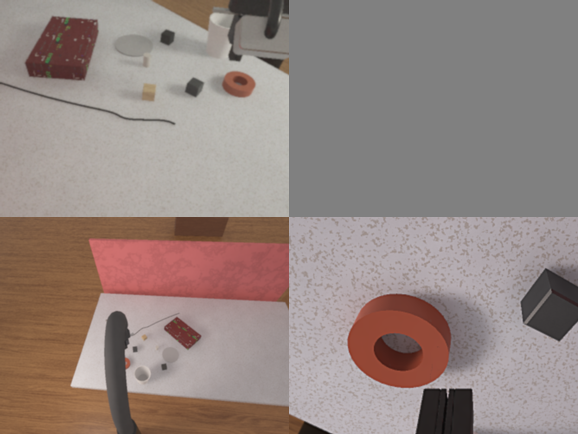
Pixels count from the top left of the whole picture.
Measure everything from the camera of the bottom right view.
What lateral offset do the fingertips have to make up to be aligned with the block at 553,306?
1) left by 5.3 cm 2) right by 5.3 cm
2
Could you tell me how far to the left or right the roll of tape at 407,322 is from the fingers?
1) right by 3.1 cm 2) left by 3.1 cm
2
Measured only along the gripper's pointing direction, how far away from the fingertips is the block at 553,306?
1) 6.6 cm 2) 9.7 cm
1
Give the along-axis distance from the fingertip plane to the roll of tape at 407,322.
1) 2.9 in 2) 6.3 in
1
